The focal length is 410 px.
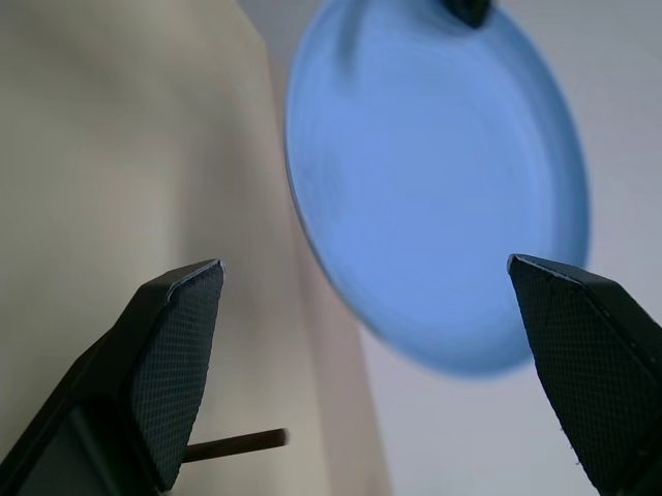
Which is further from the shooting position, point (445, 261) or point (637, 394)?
point (445, 261)

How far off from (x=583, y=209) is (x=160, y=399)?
258 mm

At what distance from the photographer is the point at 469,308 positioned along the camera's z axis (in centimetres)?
19.3

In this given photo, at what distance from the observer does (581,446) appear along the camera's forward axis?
7.4 centimetres

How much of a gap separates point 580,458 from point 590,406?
1.1cm

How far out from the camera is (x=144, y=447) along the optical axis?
0.062m

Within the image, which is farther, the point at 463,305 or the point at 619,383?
the point at 463,305

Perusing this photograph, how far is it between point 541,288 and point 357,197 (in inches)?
3.93

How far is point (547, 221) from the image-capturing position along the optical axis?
0.776 ft

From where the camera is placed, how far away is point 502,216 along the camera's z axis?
225mm

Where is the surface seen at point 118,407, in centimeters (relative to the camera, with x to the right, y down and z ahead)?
(-2.9, 2.3, 5.7)

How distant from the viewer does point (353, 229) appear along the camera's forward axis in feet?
0.561

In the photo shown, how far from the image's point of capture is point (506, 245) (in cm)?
22.1

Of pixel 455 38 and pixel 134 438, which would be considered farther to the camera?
pixel 455 38

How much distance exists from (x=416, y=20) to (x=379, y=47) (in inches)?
1.24

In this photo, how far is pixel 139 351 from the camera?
0.061 m

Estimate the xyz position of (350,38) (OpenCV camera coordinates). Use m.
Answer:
(0.011, -0.095, 0.185)

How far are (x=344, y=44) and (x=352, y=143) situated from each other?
45mm

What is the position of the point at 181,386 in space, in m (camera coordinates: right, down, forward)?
(-0.027, 0.026, 0.075)

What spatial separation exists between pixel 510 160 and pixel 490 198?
32 millimetres

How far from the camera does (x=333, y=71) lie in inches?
7.08
